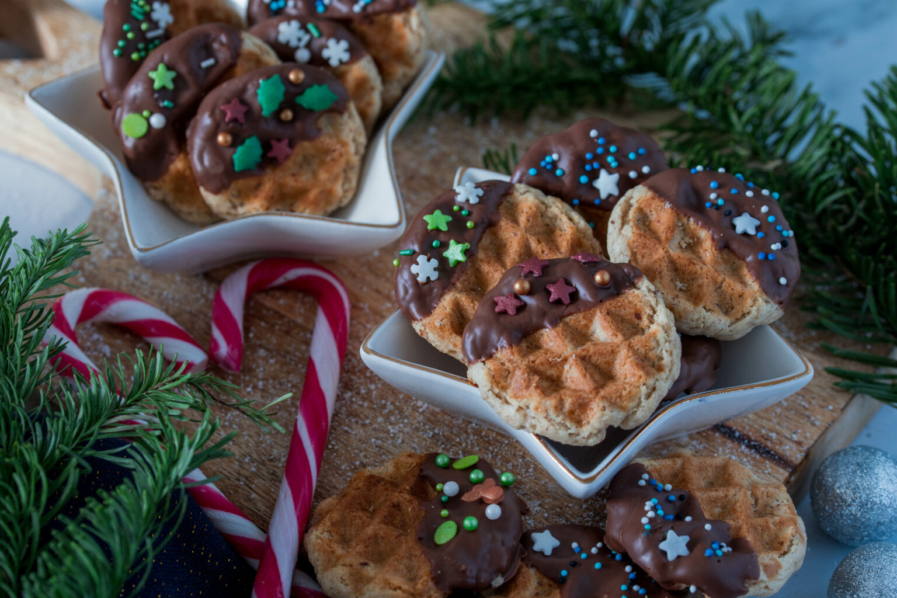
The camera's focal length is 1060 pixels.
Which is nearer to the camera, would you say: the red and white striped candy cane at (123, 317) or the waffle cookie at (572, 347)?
waffle cookie
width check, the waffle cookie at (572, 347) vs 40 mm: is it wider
yep
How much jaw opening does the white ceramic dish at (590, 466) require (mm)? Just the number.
120
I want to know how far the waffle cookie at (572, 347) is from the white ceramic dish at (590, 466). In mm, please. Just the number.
38
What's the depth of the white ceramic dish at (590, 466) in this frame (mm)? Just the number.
287
